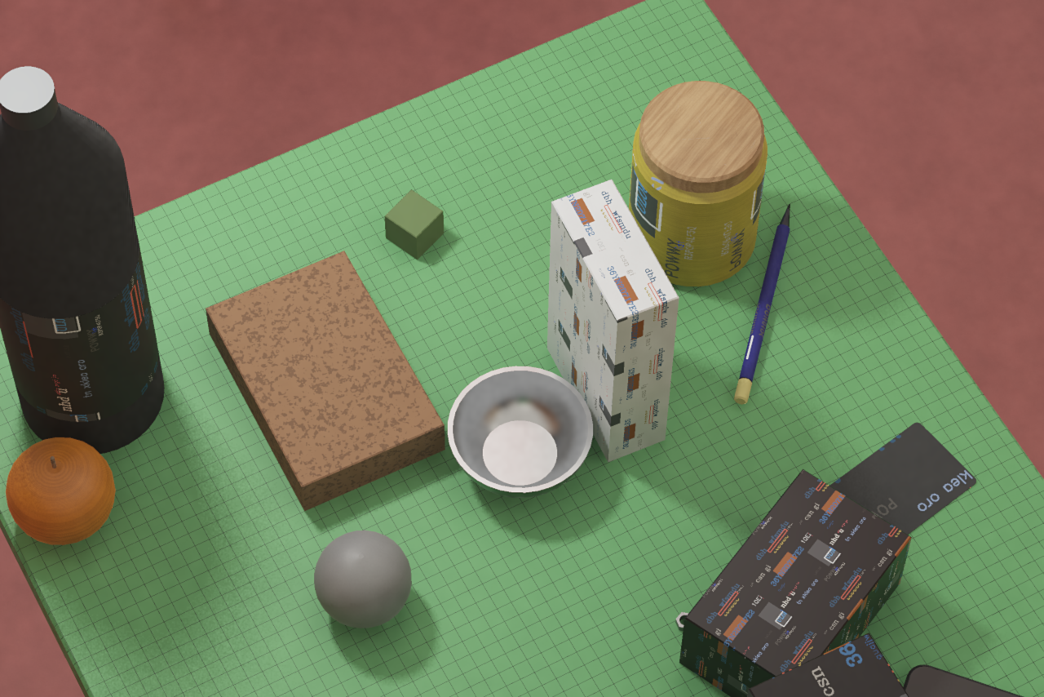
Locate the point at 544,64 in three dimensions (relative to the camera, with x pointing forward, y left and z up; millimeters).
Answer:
(1981, -15, 186)

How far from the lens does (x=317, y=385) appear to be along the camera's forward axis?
5.954 feet

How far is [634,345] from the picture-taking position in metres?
1.72

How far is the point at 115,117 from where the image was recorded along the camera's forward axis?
9.941 feet

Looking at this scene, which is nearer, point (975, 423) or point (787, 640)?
point (787, 640)

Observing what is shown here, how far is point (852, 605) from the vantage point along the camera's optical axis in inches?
67.29

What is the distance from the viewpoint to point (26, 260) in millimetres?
1643

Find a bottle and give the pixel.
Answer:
[72, 273]

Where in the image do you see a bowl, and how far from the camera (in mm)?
[519,431], 1831 mm

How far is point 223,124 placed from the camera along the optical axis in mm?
3027

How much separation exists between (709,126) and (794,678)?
1.348 feet

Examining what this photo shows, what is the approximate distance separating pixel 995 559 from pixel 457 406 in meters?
0.33

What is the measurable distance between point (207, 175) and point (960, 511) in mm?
1344

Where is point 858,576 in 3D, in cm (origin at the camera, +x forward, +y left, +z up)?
(171.9, -19.1, -13.0)

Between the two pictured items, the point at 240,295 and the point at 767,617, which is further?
the point at 240,295

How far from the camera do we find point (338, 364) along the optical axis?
1823 mm

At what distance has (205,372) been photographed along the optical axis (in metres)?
1.85

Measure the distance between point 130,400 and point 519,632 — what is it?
0.881 ft
